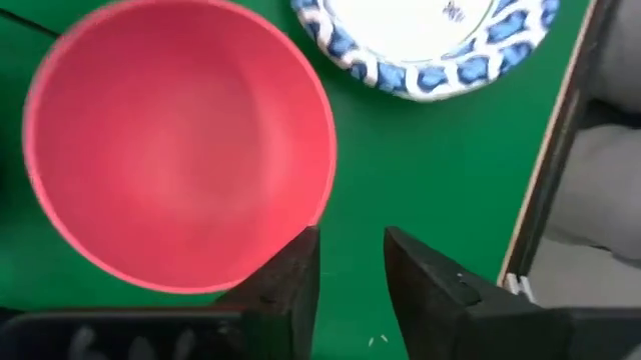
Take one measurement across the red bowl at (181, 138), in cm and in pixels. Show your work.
Physical size ~ 14.4 cm
Edges: (59, 231), (294, 46)
Size in the image = sqrt((294 - 59)**2 + (231 - 46)**2) = 299 px
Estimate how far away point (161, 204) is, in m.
0.21
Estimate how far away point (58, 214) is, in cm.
15.2
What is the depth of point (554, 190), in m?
0.26
